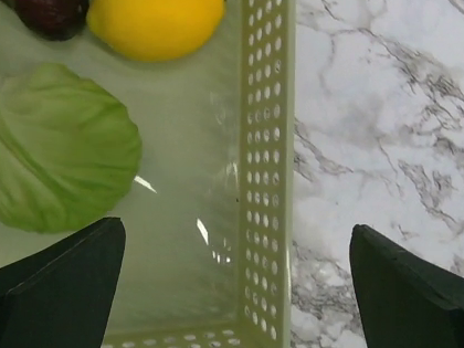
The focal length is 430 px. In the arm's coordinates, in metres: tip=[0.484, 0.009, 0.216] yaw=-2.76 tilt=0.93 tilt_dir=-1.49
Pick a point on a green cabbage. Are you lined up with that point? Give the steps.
Green cabbage: pixel (48, 148)
Where the gripper would land if lowered vertically: (152, 205)
Gap right in the image: about -0.066 m
Gap up in the image: about 0.036 m
Image right, in the arm's axes = (cos(yaw), sin(yaw)) = (cos(-2.76), sin(-2.76)) = (-0.928, -0.372)
Image up, in the arm's axes = (-sin(yaw), cos(yaw)) = (0.372, -0.928)
Move = gap right * image right + gap up * image up = -0.066 * (-0.928, -0.372) + 0.036 * (0.372, -0.928) = (0.075, -0.009) m
Target = tip + move = (0.484, 0.009) + (0.075, -0.009) = (0.559, 0.000) m
Distance to move = sqrt(0.075^2 + (-0.009)^2) = 0.076 m
Lined up (within 0.02 m)? 0.076 >= 0.02, so no
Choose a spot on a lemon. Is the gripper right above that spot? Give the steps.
Lemon: pixel (158, 7)
Where the gripper would land if lowered vertically: (152, 205)
Gap right in the image: about -0.005 m
Gap up in the image: about 0.128 m
Image right, in the arm's axes = (cos(yaw), sin(yaw)) = (cos(-2.76), sin(-2.76)) = (-0.928, -0.372)
Image up, in the arm's axes = (-sin(yaw), cos(yaw)) = (0.372, -0.928)
Move = gap right * image right + gap up * image up = -0.005 * (-0.928, -0.372) + 0.128 * (0.372, -0.928) = (0.052, -0.117) m
Target = tip + move = (0.484, 0.009) + (0.052, -0.117) = (0.536, -0.108) m
Distance to move = sqrt(0.052^2 + (-0.117)^2) = 0.128 m
Lined up (within 0.02 m)? 0.128 >= 0.02, so no
